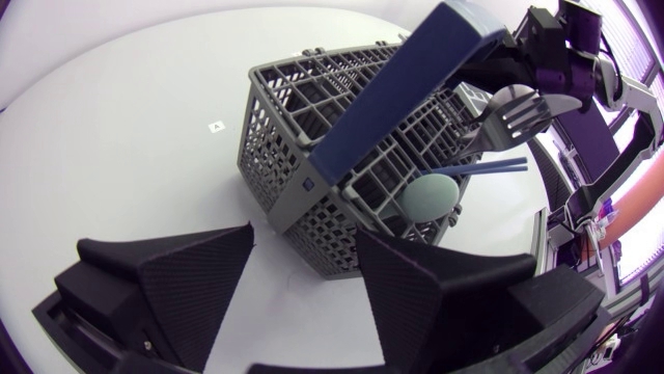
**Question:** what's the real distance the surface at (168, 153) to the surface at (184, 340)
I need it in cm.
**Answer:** 22.6 centimeters

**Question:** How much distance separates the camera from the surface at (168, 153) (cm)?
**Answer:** 22.0 centimeters

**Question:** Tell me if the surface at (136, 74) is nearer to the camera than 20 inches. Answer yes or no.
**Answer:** Yes

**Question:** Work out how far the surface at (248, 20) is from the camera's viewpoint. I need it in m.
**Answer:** 0.444 meters

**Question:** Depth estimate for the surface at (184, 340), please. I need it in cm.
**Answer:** 4.8 centimeters

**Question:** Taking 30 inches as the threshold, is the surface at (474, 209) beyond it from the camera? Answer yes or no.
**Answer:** No

